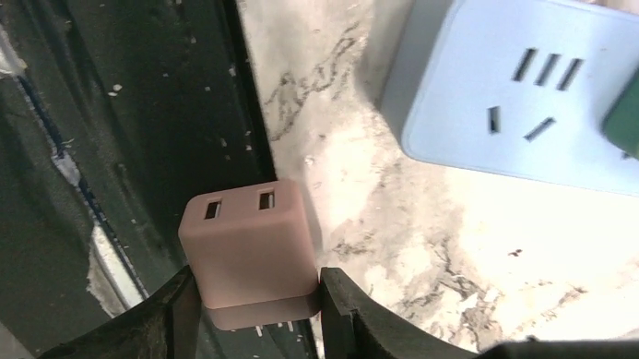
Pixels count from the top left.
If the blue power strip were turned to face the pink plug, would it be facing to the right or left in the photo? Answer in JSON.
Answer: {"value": "left"}
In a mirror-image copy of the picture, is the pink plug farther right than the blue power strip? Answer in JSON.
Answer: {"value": "yes"}
